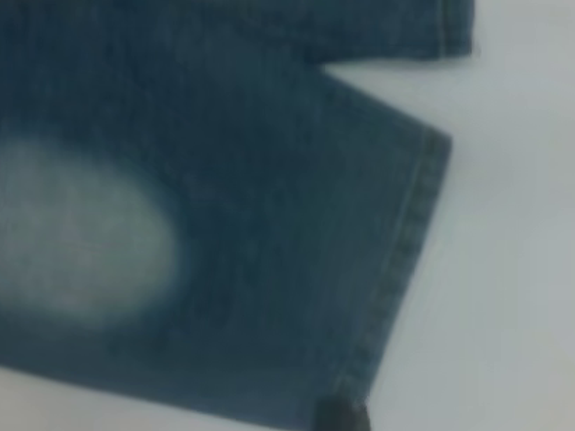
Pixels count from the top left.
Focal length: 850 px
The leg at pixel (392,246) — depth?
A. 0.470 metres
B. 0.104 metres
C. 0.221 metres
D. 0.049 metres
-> A.
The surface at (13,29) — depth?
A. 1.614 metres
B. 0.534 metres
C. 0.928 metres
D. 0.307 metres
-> B.
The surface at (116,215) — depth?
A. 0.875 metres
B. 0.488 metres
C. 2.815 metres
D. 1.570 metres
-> B.
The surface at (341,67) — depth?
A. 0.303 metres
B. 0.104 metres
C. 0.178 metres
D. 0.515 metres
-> D.
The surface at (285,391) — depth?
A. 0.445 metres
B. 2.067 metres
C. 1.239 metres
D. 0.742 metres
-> A.
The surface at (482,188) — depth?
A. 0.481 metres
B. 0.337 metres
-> A.
